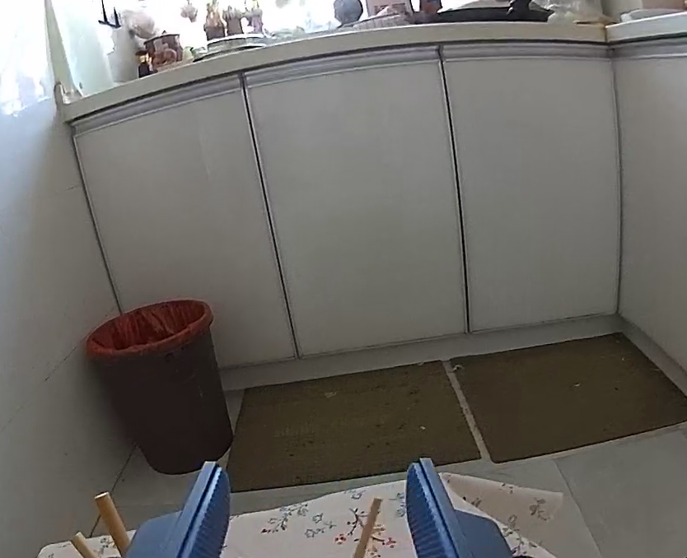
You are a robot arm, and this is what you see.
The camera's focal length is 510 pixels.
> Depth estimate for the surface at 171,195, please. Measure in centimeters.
about 104.5 centimeters
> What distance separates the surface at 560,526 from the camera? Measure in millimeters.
about 687 millimeters
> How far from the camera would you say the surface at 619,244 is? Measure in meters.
about 1.100 meters
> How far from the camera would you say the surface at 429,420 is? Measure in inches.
about 39.9 inches
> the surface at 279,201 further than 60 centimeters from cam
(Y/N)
Y
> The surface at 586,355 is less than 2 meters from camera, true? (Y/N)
Y
